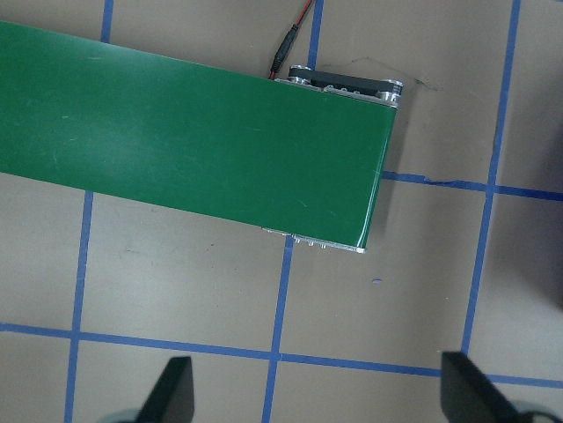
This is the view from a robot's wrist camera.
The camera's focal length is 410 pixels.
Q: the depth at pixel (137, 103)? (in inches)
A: About 16 inches.
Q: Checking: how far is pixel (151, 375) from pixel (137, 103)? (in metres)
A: About 0.33 metres.
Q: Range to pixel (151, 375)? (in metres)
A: About 0.51 metres.
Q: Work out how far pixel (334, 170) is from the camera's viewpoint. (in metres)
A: About 0.43 metres.
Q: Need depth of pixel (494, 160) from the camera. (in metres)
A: About 0.50 metres.
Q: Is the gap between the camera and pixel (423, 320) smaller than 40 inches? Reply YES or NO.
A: YES.
